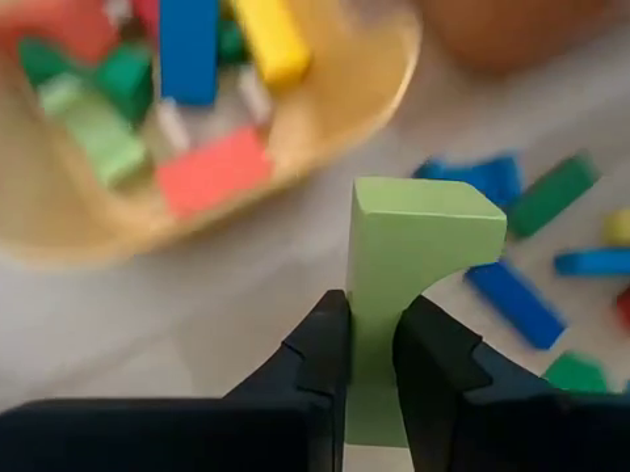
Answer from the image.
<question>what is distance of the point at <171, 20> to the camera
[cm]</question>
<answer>Approximately 23 centimeters</answer>
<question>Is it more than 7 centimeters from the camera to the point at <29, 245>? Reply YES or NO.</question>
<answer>YES</answer>
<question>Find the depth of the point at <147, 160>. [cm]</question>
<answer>Approximately 24 centimeters</answer>
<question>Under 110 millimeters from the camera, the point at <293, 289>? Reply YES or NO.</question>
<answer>NO</answer>
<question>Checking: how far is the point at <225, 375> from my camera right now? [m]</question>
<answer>Approximately 0.26 meters</answer>
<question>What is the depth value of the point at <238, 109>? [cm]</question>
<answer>Approximately 27 centimeters</answer>
